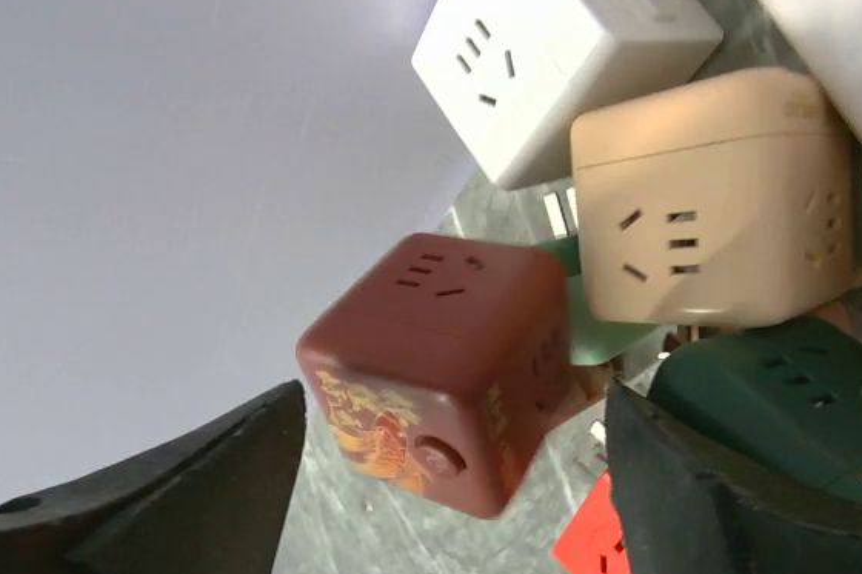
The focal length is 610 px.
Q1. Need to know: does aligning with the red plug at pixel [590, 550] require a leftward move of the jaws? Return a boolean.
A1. False

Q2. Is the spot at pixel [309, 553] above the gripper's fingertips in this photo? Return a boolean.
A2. False

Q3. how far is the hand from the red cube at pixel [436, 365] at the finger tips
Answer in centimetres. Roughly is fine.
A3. 2 centimetres

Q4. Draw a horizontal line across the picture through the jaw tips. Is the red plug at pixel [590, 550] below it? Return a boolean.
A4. True

